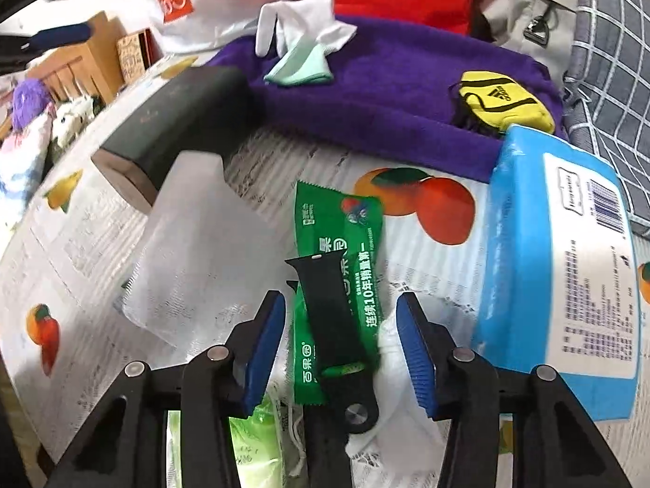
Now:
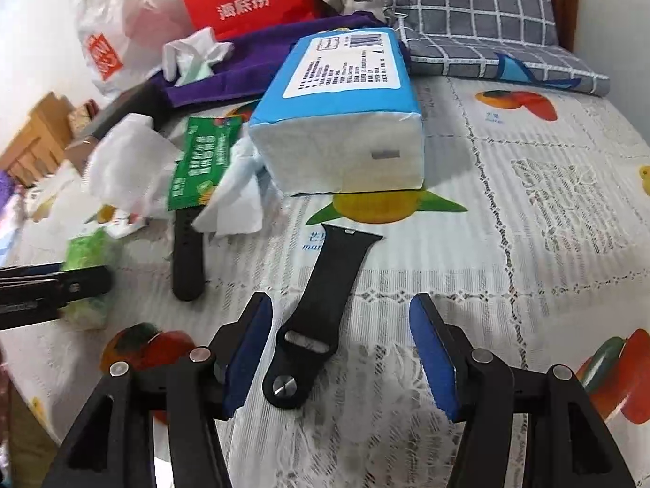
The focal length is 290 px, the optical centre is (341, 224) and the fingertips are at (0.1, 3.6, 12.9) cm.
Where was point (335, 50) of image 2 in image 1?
[584, 223]
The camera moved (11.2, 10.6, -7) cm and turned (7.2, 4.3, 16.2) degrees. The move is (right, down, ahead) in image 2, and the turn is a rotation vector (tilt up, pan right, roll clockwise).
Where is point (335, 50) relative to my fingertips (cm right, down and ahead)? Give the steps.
Same point in image 1: (584, 223)
Lens distortion: too large to triangulate
Estimated depth ≈ 18.2 cm
Right of the camera ≈ -0.4 cm
Down from the camera ≈ -12.5 cm
From the fingertips = (right, down, depth) − fingertips = (-0.4, -12.5, 18.2) − (0.1, 3.6, 12.9) = (-0.5, -16.1, 5.3) cm
Would closing now pinch that exact spot? no
